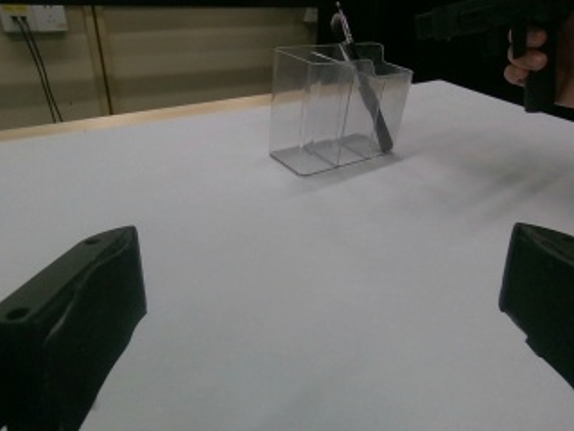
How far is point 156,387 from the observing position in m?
0.176

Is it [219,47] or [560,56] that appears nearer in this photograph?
[560,56]

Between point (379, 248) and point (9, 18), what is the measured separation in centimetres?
135.9

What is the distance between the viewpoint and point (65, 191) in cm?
30.5

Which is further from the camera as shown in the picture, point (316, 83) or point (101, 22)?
point (101, 22)

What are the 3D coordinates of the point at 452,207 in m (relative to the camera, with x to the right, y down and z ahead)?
(0.142, -0.007, 0.334)

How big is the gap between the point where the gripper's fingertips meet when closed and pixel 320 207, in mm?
204

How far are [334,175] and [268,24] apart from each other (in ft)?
4.932

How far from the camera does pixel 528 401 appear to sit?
18.5 cm

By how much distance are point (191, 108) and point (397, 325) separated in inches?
17.07

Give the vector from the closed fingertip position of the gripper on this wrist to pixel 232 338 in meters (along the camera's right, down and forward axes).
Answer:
(-0.037, 0.056, 0.089)

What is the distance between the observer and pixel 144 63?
4.708 ft

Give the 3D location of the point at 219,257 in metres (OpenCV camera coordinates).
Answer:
(-0.044, 0.028, 0.254)

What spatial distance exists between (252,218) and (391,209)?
0.116 metres

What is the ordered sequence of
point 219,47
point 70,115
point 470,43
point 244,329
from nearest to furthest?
point 244,329
point 470,43
point 70,115
point 219,47

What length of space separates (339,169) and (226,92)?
56.72 inches

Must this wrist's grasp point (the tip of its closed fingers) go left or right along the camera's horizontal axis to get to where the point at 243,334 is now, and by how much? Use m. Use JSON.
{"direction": "left", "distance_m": 0.032}

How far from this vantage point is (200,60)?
1549mm

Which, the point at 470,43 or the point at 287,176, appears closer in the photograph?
the point at 287,176

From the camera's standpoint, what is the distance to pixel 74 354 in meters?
0.064

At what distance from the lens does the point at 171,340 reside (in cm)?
19.8

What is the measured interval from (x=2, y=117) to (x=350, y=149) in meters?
1.315

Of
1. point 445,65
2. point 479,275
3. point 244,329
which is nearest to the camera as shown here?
point 244,329

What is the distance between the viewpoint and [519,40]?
1.031 feet

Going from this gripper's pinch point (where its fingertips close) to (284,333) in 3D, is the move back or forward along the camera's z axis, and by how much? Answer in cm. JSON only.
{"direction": "forward", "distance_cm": 9.5}

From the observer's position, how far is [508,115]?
1.827 ft

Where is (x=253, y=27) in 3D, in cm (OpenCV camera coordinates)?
(-13.9, -78.0, 161.3)
